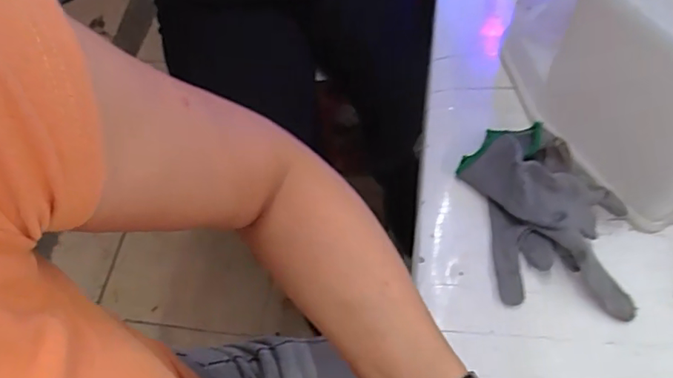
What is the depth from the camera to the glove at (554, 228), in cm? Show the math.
Edge pixels: (539, 123), (607, 313)
Physical size parallel to the image plane ≈ 16.8 cm
Size in the image = √((607 - 539)² + (313 - 123)²) = 202 px
Focal length ≈ 550 px
Depth = focal length × physical size / size in the image = 550 × 16.8 / 202 = 45.7 cm
